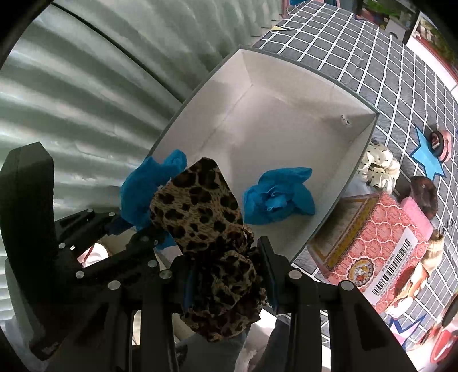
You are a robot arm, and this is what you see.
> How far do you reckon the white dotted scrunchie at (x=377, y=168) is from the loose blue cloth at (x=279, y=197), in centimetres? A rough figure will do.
16 centimetres
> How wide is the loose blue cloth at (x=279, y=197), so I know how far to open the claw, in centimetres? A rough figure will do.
8 centimetres
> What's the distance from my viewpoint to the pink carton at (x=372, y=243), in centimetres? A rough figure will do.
9 centimetres
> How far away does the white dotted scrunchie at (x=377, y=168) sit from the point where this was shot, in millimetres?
176 millimetres
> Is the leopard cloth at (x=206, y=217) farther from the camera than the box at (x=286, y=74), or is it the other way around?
the box
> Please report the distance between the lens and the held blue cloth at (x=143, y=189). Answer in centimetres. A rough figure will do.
14 centimetres
